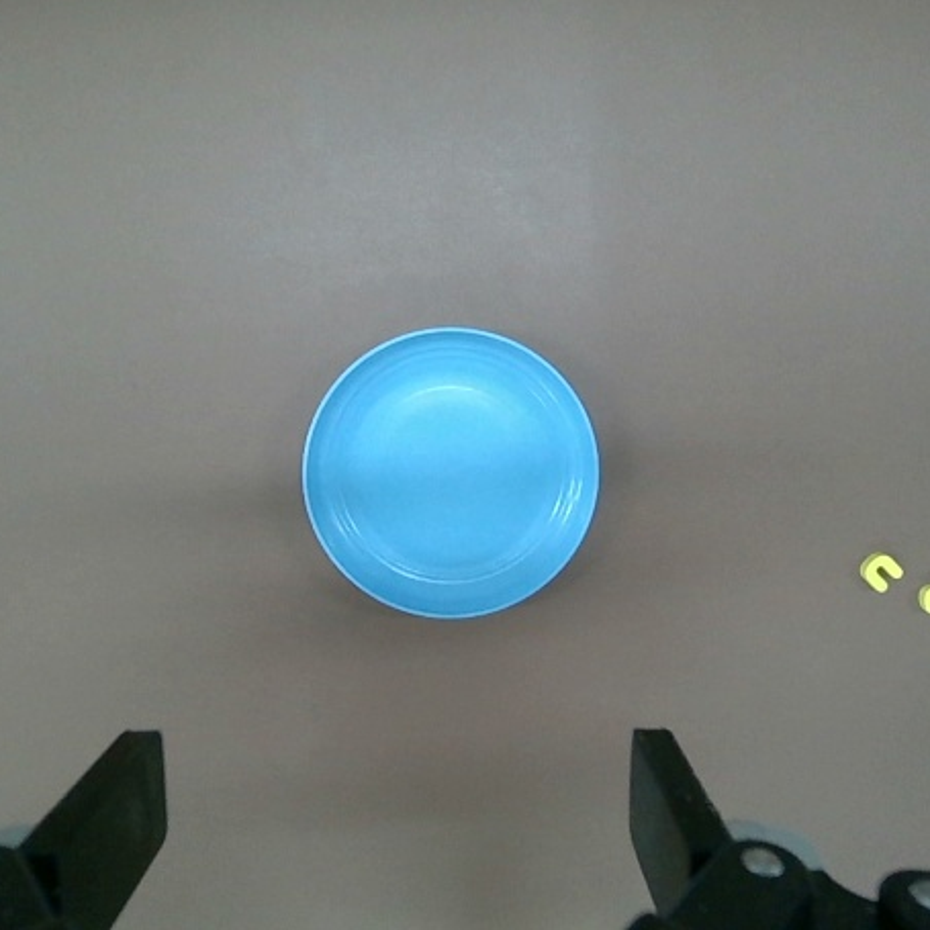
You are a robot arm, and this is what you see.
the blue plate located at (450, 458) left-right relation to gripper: right
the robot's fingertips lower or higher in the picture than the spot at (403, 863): higher
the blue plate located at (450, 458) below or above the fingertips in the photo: above
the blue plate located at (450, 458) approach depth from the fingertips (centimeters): 38.4
